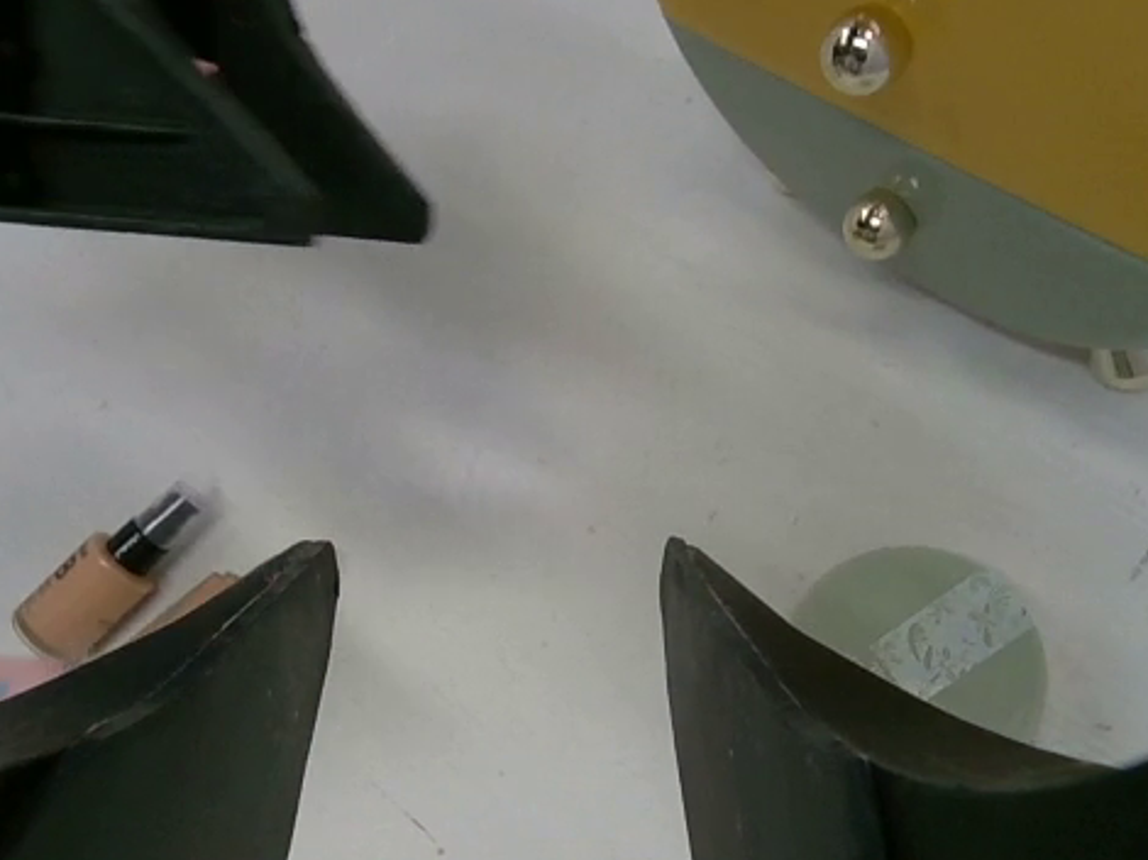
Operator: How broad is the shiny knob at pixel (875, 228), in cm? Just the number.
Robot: 2.2
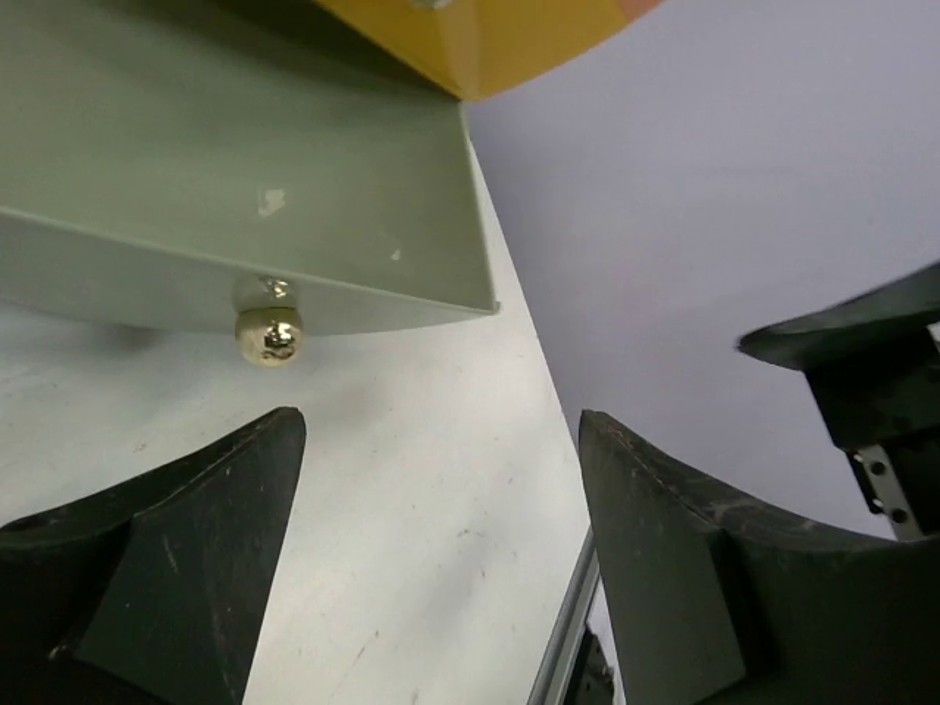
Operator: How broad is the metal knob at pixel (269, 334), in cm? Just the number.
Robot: 2.1
